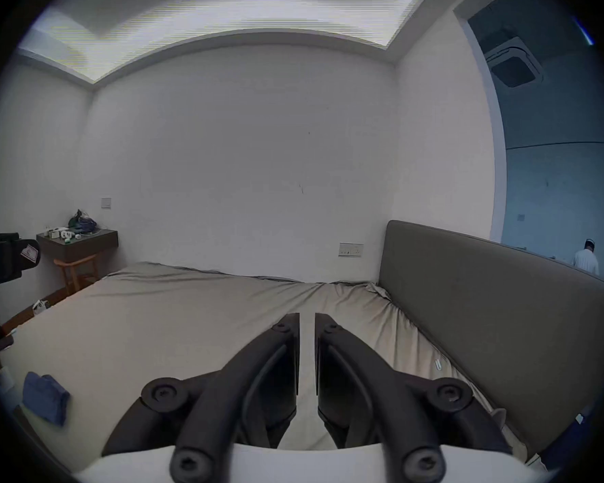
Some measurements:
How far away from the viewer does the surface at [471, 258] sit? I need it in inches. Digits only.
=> 21.3
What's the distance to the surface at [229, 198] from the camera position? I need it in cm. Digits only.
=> 123.8
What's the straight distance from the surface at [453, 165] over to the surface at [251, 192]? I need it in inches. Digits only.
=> 47.0
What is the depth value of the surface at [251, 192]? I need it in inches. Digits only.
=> 48.8
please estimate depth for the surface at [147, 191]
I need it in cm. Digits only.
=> 117.6
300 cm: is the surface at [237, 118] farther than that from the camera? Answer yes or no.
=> no
